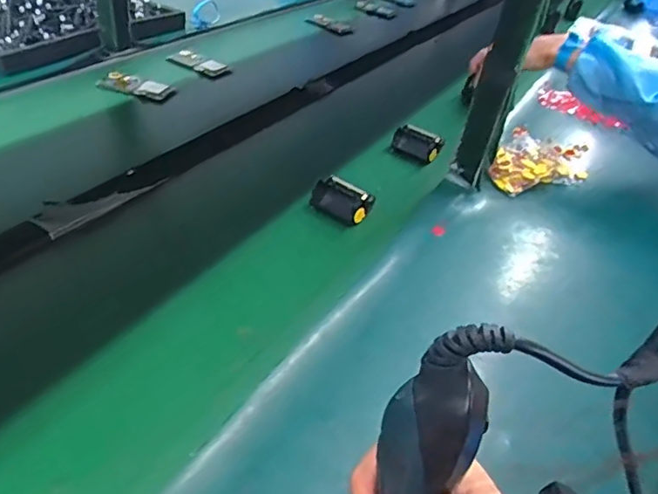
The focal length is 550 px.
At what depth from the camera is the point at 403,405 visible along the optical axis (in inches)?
9.20

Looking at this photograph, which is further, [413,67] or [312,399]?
[413,67]

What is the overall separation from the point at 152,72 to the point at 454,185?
24.55 inches

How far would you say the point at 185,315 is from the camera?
522mm

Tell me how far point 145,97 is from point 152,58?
0.186 m

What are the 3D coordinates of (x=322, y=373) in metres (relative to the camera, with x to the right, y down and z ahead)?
(-0.006, 0.116, 0.500)

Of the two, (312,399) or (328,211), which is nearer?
(312,399)

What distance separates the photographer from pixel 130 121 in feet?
3.608

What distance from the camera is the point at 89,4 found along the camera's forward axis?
3.322 feet

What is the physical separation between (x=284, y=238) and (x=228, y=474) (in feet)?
1.016

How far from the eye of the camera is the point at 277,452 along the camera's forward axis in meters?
0.429

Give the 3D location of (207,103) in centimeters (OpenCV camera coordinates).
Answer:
(-22.9, -27.0, 101.9)

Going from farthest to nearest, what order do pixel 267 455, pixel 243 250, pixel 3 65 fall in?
pixel 3 65 → pixel 243 250 → pixel 267 455

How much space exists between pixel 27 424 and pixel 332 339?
0.273 meters

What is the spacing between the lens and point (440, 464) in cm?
23.5

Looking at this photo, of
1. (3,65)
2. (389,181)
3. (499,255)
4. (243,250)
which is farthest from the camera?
(3,65)

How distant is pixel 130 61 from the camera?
104.4cm

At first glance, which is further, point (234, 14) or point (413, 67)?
point (234, 14)

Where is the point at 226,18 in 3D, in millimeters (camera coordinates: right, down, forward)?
(-357, -789, 1877)

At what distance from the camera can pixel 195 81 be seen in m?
1.027

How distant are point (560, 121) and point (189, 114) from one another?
75.9 centimetres

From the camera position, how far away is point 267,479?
0.410 m

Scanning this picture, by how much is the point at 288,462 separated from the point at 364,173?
480 millimetres
